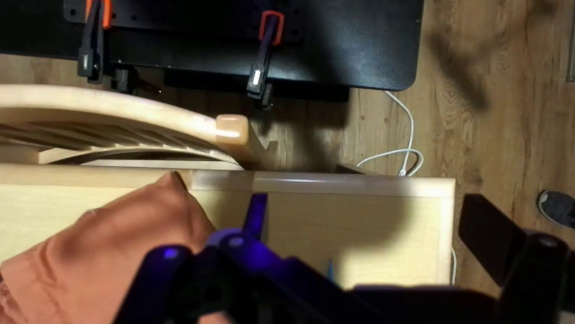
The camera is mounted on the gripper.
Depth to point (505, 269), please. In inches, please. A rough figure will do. 5 in
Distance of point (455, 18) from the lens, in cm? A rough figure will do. 128 cm
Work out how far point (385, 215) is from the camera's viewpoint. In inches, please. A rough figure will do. 19 in
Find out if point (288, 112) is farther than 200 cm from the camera No
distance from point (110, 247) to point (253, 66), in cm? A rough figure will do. 28 cm
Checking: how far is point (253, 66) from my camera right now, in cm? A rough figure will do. 42 cm
